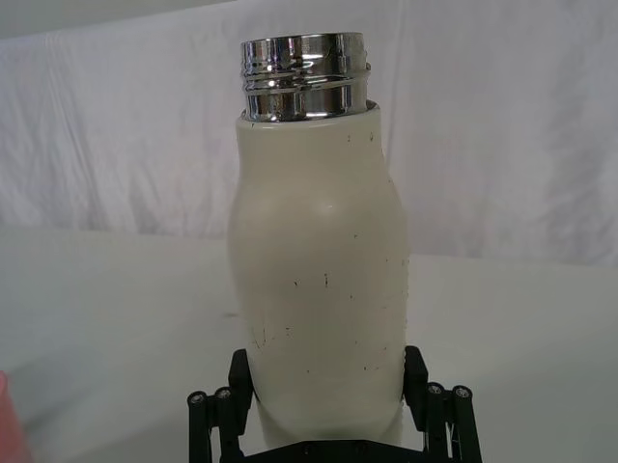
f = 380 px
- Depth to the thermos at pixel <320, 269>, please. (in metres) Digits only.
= 0.117
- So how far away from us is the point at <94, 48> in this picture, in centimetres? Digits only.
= 55.2
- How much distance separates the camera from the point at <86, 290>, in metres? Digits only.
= 0.462
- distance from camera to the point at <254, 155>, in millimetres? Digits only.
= 117
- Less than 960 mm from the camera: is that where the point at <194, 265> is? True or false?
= true
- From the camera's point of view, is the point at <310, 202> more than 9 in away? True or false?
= false
